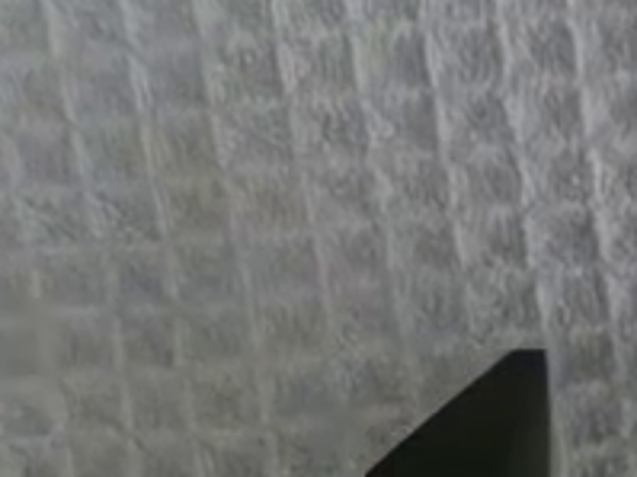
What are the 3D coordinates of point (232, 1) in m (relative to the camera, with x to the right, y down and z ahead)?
(-0.009, -0.025, 0.115)

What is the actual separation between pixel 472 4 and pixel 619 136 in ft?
0.070

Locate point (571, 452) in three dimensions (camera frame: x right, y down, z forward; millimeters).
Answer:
(28, 24, 114)

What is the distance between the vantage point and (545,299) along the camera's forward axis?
11.2cm

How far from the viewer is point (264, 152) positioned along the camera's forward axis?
0.383 ft

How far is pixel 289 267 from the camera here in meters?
0.118

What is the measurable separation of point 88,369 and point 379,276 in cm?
3.4

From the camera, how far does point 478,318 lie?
4.50 inches

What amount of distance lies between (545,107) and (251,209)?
3.4 cm

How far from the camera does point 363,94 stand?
0.373 feet

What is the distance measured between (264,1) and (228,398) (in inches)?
1.72

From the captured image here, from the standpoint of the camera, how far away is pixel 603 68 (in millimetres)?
108

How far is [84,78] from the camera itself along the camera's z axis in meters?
0.120

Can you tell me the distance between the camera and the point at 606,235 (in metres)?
0.110

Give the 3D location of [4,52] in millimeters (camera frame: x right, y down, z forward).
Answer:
(-32, -20, 121)

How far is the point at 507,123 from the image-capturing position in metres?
0.111

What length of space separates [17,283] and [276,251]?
0.029 metres

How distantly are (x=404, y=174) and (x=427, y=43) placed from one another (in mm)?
14
